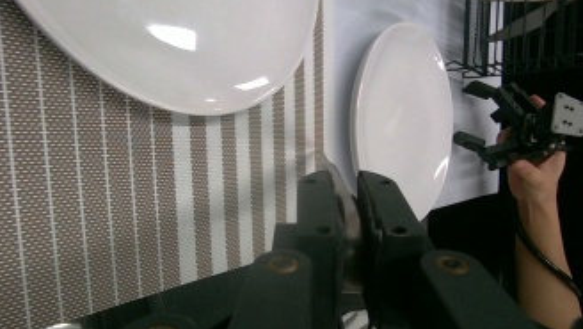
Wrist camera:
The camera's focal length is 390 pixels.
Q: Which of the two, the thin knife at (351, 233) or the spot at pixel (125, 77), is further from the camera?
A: the spot at pixel (125, 77)
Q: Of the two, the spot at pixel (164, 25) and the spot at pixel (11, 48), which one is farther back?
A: the spot at pixel (164, 25)
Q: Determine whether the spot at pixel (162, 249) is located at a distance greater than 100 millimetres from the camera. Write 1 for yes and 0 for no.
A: 1
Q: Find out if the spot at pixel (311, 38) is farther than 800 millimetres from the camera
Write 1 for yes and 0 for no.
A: 0
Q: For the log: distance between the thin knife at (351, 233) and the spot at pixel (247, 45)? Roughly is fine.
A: about 193 millimetres
